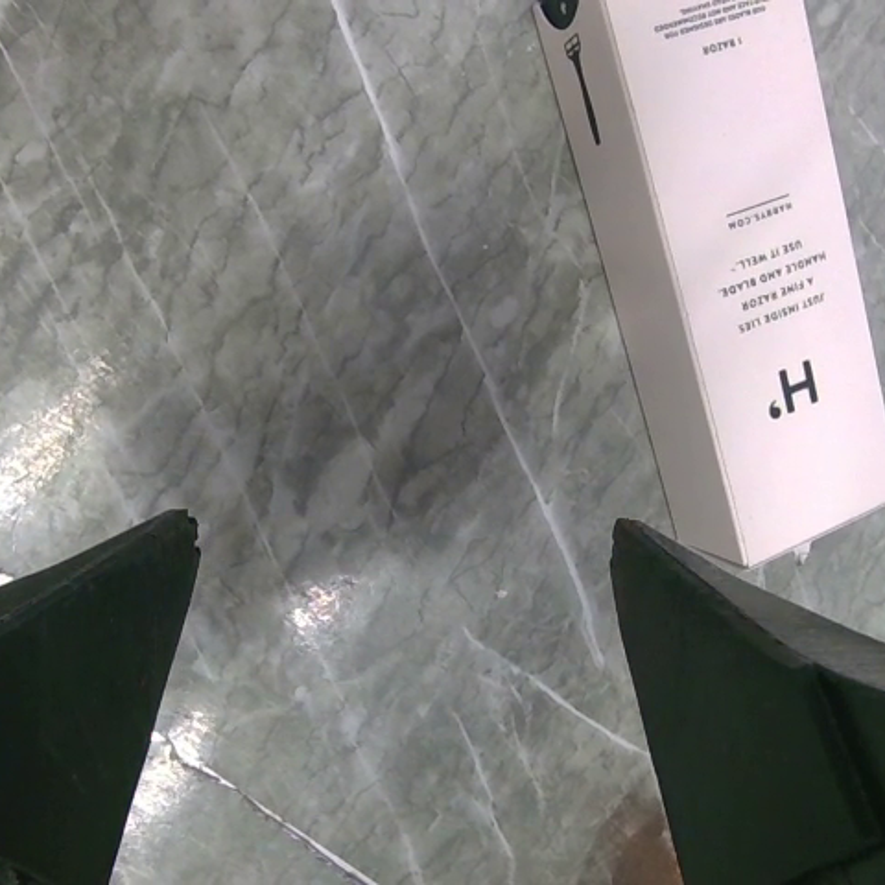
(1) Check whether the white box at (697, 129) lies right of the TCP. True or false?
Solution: True.
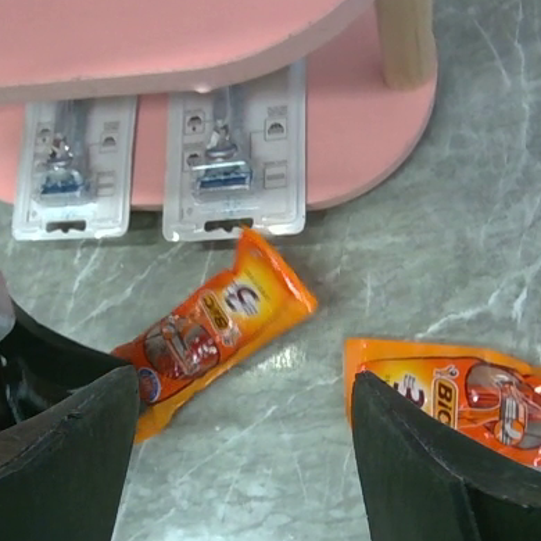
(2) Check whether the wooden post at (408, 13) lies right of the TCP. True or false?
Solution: True.
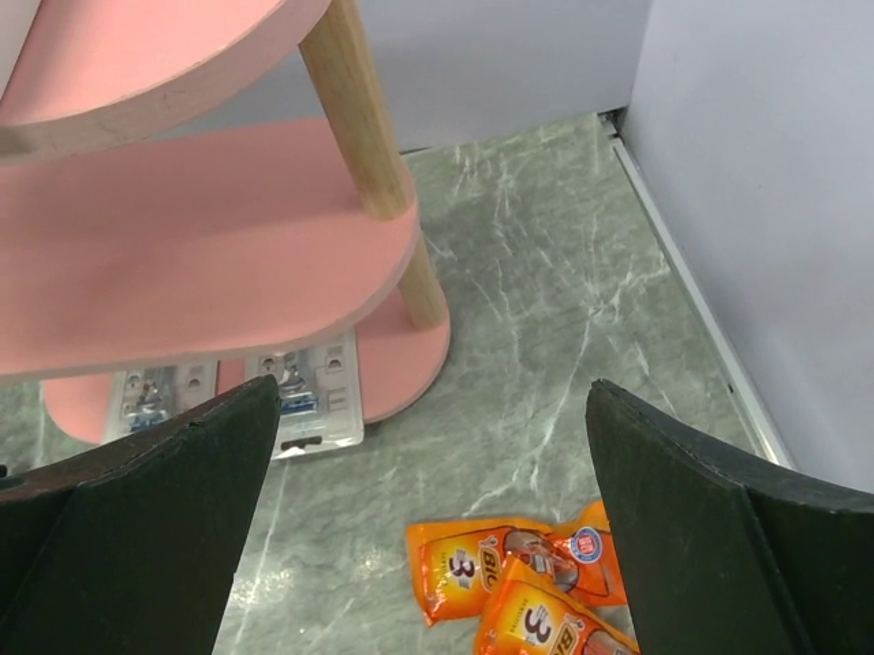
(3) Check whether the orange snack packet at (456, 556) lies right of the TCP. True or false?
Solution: True.
